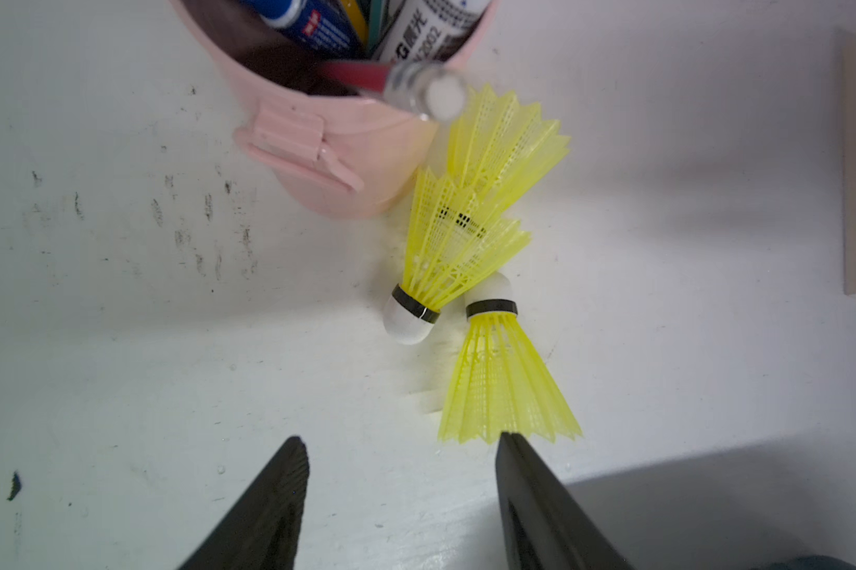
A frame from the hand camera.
The shuttlecock @ (x=505, y=395) on the left side of the tool? Return a boolean. false
To get my fingers lined up with the pink pen cup, which way and how far do I move sideways? Roughly is fine. left by 0.02 metres
how far forward along the approach axis is the pink pen cup relative to the finger tips
Roughly is fine. 0.05 metres
Suppose you drive the end effector forward by 0.03 metres. Would you still come up short of the shuttlecock @ (x=505, y=395)? Return a boolean. true
